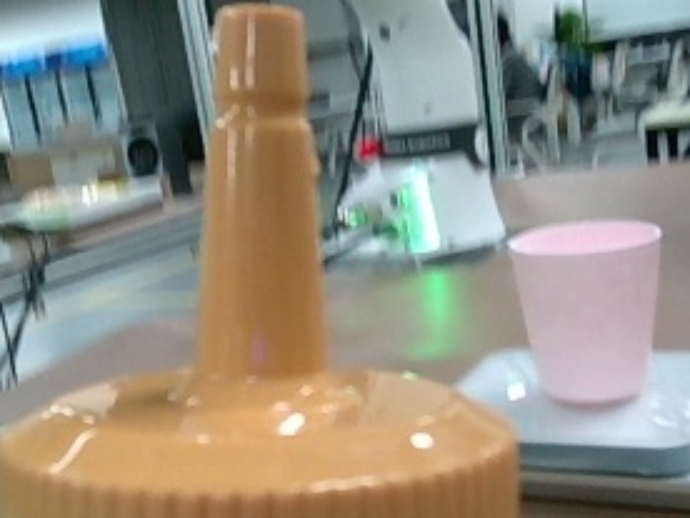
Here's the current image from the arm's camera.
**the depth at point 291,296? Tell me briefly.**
Estimated at 10.1 centimeters.

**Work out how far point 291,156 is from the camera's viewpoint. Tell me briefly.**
Approximately 10.2 centimeters.

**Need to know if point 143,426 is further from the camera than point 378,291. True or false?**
false

